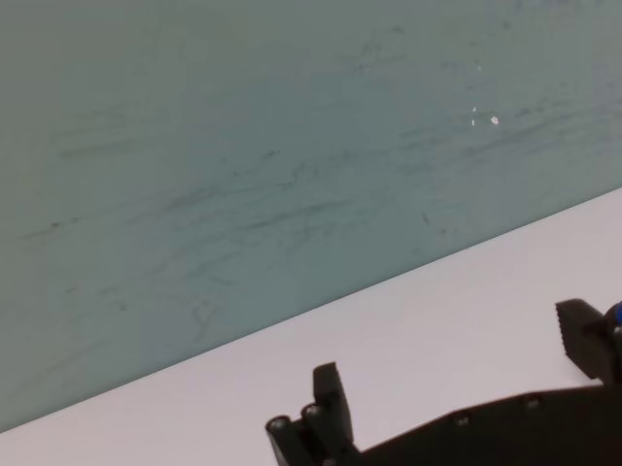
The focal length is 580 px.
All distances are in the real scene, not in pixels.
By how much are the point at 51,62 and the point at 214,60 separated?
13.5cm

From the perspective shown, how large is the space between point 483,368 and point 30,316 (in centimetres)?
38.8

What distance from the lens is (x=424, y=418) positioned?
370mm

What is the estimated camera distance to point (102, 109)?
511 millimetres

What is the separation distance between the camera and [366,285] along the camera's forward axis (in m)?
0.624

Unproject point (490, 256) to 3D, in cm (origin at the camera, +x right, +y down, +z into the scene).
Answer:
(18.0, 1.3, 61.1)

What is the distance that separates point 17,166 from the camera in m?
0.498

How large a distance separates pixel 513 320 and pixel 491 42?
1.043ft

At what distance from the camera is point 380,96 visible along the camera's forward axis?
593 mm

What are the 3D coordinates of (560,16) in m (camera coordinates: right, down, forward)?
(0.265, -0.249, 0.645)

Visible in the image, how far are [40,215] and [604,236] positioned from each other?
0.529m

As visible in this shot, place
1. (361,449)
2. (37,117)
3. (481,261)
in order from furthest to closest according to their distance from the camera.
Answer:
(481,261)
(37,117)
(361,449)

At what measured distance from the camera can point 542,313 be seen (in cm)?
46.5

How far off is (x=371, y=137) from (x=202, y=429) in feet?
1.071

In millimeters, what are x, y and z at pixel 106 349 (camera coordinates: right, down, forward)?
(-197, 99, 549)

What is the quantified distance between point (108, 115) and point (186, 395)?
0.252 m

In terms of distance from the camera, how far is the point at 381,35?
1.910 feet

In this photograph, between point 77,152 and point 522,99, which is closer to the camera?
point 77,152

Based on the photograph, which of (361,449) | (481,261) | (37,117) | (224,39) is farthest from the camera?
(481,261)

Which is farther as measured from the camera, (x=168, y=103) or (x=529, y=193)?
(x=529, y=193)

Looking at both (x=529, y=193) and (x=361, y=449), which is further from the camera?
(x=529, y=193)

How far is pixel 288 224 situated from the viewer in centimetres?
58.3

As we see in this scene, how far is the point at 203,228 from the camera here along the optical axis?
557 mm
